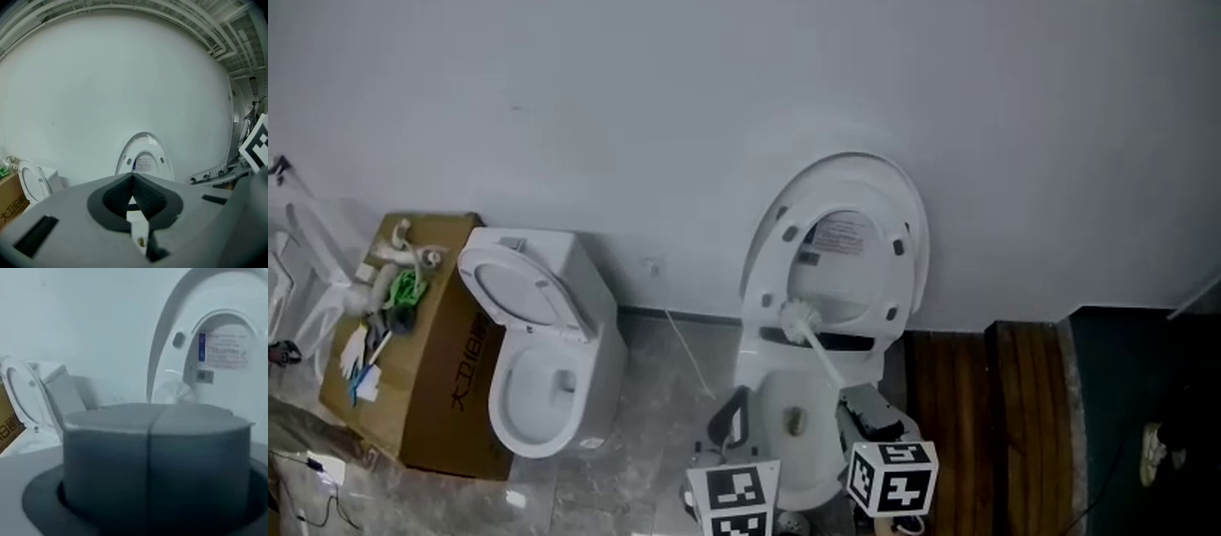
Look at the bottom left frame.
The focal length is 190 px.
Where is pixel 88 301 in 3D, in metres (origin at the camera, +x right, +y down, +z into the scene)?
(-0.178, -0.354, 0.628)

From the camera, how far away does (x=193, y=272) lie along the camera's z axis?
35.6 centimetres

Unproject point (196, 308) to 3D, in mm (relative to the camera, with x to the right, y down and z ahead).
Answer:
(146, -215, 391)

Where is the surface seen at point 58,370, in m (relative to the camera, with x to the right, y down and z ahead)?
(-0.316, -0.119, 0.785)

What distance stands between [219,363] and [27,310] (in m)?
0.917

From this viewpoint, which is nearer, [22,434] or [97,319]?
[97,319]

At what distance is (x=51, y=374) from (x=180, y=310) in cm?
57.6

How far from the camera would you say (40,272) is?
646 millimetres

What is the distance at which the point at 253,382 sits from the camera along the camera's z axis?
438 millimetres

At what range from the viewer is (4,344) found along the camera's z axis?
46.05 inches

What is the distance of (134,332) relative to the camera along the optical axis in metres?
0.630

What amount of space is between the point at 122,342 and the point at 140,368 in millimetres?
119

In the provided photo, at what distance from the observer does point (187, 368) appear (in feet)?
1.546

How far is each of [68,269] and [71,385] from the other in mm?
487

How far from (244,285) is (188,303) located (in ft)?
0.481

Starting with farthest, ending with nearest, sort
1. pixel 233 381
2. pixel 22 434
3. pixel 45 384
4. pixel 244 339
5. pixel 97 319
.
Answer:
pixel 22 434
pixel 45 384
pixel 97 319
pixel 233 381
pixel 244 339

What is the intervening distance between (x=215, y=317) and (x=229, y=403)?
0.248 meters

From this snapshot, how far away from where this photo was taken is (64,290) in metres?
0.646

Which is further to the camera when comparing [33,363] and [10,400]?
[10,400]

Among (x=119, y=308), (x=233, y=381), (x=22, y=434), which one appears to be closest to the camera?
(x=233, y=381)

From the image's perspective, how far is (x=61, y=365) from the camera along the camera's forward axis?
79.5 cm

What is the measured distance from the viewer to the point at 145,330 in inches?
23.63

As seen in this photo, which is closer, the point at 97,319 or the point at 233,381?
the point at 233,381
